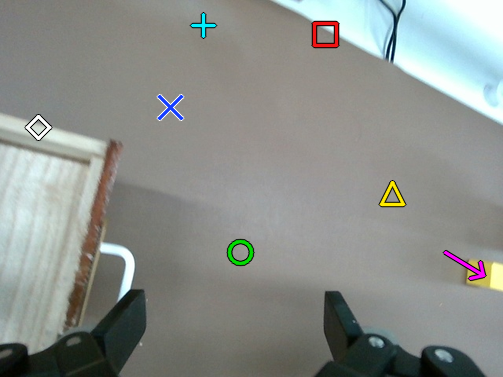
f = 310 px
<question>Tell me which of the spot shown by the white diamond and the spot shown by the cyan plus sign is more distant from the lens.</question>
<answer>the spot shown by the cyan plus sign</answer>
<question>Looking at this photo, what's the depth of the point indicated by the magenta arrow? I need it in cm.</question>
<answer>~62 cm</answer>
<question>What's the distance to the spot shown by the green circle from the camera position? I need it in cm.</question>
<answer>~45 cm</answer>
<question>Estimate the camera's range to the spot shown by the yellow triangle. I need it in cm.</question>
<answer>~58 cm</answer>
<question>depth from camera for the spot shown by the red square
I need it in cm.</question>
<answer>~55 cm</answer>
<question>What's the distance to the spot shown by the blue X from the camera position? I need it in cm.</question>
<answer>~43 cm</answer>
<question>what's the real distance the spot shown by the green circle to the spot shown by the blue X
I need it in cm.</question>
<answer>~23 cm</answer>
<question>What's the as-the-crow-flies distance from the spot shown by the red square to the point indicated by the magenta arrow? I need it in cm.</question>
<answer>~58 cm</answer>
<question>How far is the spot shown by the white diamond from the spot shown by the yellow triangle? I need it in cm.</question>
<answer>~56 cm</answer>
